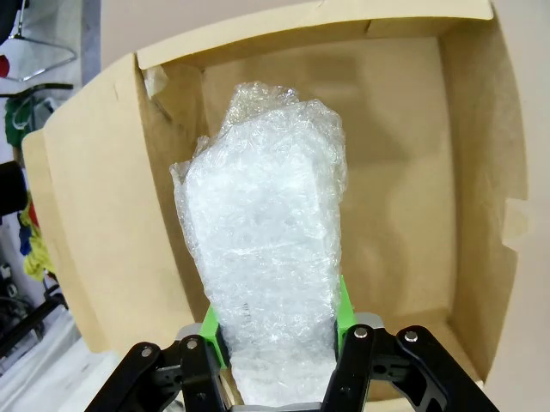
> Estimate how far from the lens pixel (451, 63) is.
about 17.5 centimetres
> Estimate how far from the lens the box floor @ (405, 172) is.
about 21.3 centimetres
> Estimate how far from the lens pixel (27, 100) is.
about 103.3 centimetres
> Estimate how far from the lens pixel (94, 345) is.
about 26.7 centimetres
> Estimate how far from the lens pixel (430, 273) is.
about 23.2 centimetres
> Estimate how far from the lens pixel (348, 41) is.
about 19.3 centimetres
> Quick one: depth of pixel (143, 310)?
about 19.3 centimetres
